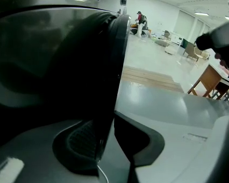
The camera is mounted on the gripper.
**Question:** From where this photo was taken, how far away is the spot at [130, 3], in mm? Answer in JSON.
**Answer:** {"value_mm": 2941}

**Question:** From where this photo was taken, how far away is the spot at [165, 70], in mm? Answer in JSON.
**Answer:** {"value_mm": 1755}

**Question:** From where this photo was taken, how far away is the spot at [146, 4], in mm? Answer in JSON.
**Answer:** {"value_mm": 2846}

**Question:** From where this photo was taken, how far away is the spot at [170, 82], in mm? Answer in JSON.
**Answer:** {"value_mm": 1375}

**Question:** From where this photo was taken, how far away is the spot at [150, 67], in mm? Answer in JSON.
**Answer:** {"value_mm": 1726}

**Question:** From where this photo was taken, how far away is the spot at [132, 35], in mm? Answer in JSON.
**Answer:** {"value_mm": 4118}

